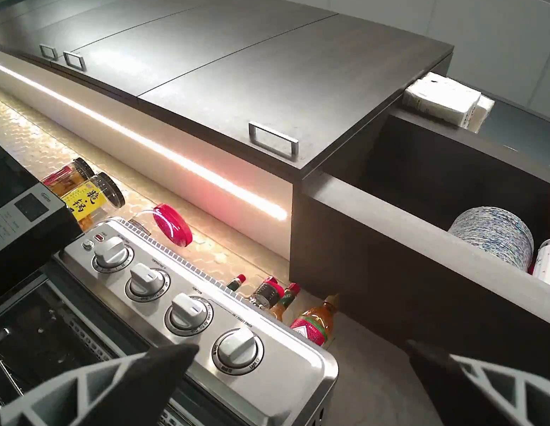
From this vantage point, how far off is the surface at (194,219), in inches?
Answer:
Looks like 39.8 inches.
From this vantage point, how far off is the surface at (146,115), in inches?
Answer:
Looks like 33.3 inches.
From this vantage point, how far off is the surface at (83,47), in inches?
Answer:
Looks like 42.4 inches.
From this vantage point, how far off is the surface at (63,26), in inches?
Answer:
Looks like 50.3 inches.
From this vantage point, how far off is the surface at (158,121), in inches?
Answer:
Looks like 32.6 inches.
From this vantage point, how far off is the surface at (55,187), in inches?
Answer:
Looks like 32.3 inches.
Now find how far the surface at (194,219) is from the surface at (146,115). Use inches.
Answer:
Looks like 12.2 inches.
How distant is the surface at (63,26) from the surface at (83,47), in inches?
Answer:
13.9 inches
